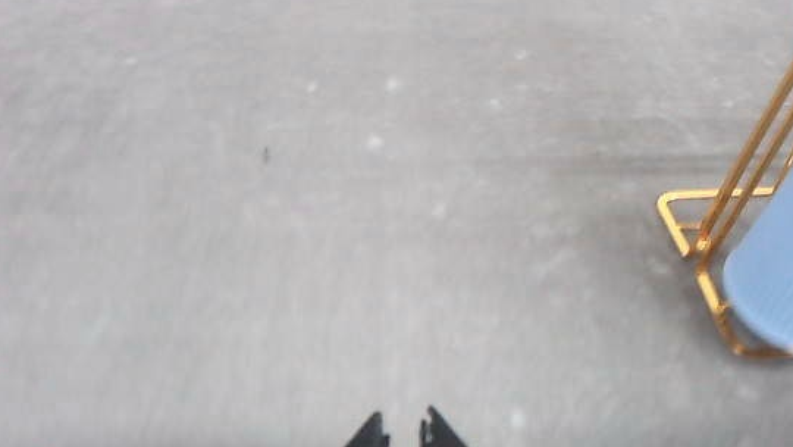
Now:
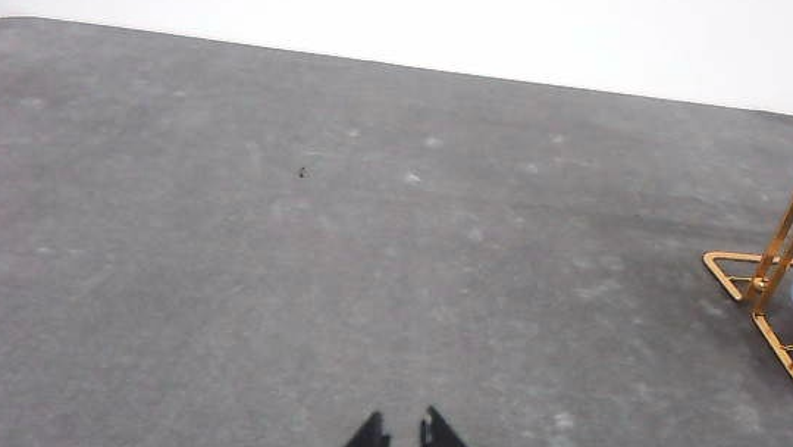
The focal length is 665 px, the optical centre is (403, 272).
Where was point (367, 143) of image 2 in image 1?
[327, 99]
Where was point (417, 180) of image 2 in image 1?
[381, 144]
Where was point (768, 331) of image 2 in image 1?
[708, 289]
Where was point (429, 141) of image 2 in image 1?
[390, 85]
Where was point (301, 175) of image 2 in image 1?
[266, 159]
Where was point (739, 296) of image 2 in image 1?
[686, 250]
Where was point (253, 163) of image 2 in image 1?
[217, 152]
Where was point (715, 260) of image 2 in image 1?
[669, 204]
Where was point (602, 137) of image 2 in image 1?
[568, 42]
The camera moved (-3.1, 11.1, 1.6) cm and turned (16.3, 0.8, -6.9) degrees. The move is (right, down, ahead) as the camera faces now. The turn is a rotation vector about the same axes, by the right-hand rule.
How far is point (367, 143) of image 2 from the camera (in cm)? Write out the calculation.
Match in image 1: (327, 99)
Lens distortion: small
Corrected for the turn = (327, 99) rotated by (-16.3, -0.8, 6.9) degrees = (330, 283)
Parallax in y = 283 - 143 = 140 px
Pixels from centre = 283 - 272 = 11 px
Depth = (focal length × move down - pixels from centre × move ahead) / parallax = (665 × 11.1 - 11 × 1.6) / 140 = (7381.5 - 17.6) / 140 = 7363.9 / 140 = 52.6 cm
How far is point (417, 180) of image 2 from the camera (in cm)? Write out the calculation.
Match in image 1: (381, 144)
Lens distortion: small
Corrected for the turn = (381, 144) rotated by (-16.3, -0.8, 6.9) degrees = (376, 332)
Parallax in y = 332 - 180 = 152 px
Pixels from centre = 332 - 272 = 60 px
Depth = (focal length × move down - pixels from centre × move ahead) / parallax = (665 × 11.1 - 60 × 1.6) / 152 = (7381.5 - 96) / 152 = 7285.5 / 152 = 47.9 cm
